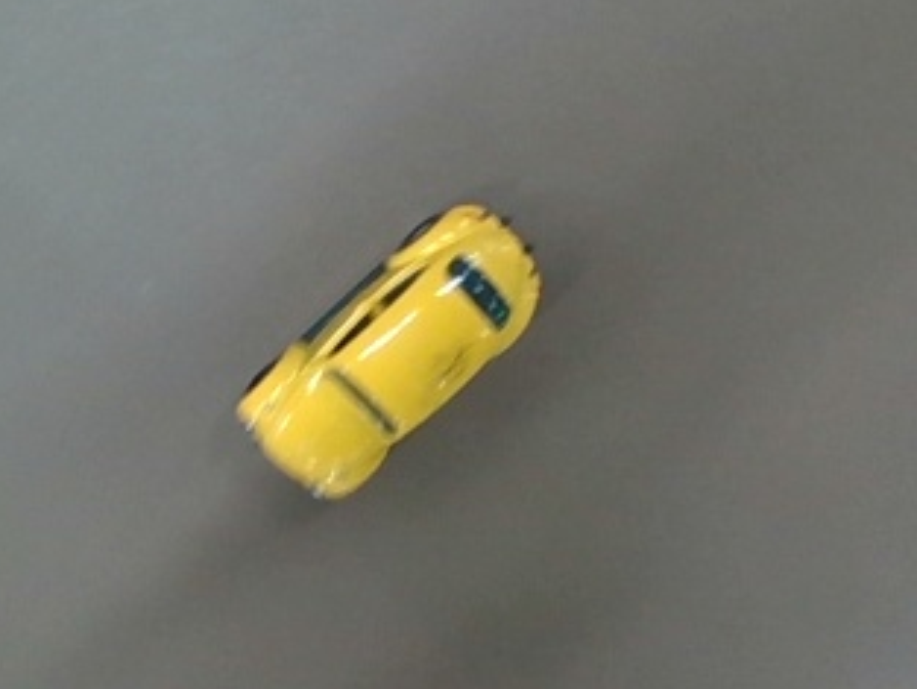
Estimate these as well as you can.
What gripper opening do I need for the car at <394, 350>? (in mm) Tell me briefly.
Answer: The width across the car at <394, 350> works out to 46 mm.
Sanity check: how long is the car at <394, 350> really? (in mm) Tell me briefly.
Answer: At its longest, the car at <394, 350> measures roughly 104 mm.
